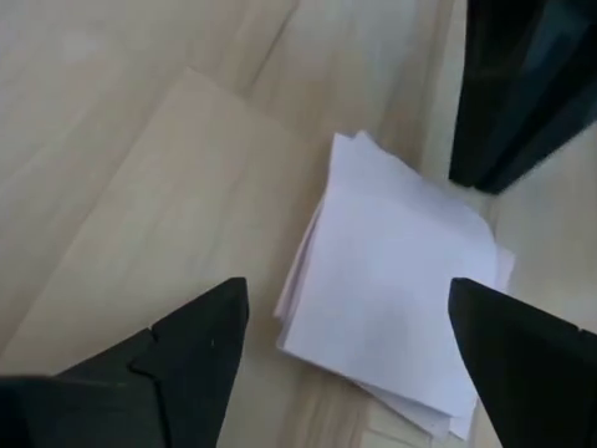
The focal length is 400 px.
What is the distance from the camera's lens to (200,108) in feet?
0.371

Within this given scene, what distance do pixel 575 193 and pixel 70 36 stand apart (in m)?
0.226

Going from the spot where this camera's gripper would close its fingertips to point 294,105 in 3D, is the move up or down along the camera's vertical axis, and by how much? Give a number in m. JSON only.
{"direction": "up", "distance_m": 0.056}

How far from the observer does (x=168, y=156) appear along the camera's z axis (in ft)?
0.347

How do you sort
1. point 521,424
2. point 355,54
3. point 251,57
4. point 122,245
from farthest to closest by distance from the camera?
1. point 355,54
2. point 251,57
3. point 122,245
4. point 521,424

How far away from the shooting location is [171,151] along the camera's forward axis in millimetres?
106

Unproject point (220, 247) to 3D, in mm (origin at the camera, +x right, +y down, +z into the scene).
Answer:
(-20, 6, 107)

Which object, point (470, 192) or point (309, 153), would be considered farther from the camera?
point (470, 192)

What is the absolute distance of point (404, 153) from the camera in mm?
149

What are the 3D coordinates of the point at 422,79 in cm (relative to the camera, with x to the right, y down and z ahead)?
(5.0, -5.9, 16.4)

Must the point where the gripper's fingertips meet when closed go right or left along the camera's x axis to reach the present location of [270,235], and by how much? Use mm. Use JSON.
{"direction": "left", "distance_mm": 21}

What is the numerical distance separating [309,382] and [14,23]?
0.114 m

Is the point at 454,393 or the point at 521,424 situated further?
the point at 454,393

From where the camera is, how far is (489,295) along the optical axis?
0.088 metres

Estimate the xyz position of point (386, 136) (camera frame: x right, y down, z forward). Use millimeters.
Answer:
(32, -32, 146)

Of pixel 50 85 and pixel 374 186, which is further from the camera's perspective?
pixel 374 186

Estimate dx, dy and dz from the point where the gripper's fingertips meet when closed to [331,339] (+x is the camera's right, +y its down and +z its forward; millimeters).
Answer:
(-3, 14, 6)

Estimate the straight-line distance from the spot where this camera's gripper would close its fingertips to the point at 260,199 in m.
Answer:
0.035

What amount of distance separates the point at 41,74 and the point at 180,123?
33 mm

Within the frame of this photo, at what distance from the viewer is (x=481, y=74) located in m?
0.119

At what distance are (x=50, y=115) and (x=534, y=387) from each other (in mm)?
115

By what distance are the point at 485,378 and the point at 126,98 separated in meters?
0.108

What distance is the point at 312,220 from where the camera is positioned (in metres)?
0.123

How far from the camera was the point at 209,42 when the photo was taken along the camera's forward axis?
119 millimetres

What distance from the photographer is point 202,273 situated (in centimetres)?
10.3

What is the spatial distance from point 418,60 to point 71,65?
0.127m

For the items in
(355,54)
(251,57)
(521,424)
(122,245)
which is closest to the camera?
(521,424)
